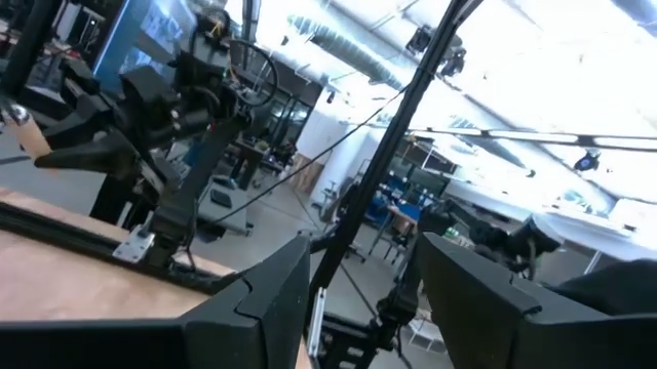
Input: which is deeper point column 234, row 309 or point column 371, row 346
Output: point column 371, row 346
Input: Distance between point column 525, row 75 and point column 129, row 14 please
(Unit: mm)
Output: 4551
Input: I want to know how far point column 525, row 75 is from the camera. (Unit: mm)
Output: 4177
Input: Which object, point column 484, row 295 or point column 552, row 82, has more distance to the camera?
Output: point column 552, row 82
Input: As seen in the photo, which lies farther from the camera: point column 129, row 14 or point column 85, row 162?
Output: point column 129, row 14
